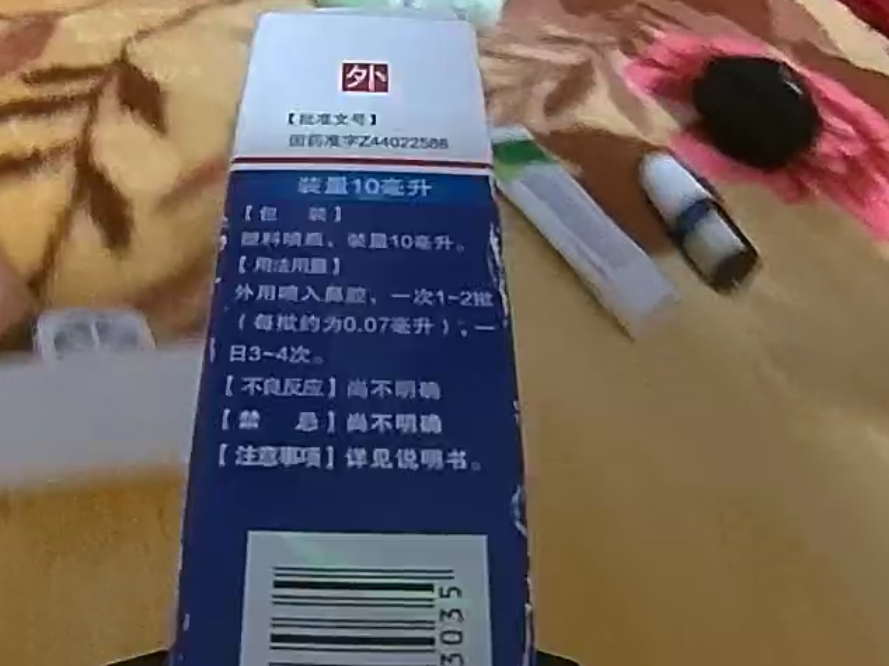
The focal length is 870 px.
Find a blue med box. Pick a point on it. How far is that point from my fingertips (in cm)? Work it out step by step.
Where the fingertips would meet: at (342, 613), depth ≈ 13.1 cm
Blue med box: at (359, 485), depth ≈ 8.0 cm
Forward = object depth - fingertip depth = 8.0 - 13.1 = -5.1 cm
Right of the fingertips ≈ 0.2 cm
Down from the fingertips ≈ -2.6 cm
Distance = sqrt(forward^2 + right^2 + down^2) = sqrt((-5.1)^2 + 0.2^2 + (-2.6)^2) = 5.7 cm
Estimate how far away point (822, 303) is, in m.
0.309
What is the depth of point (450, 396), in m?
0.084
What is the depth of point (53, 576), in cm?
17.0
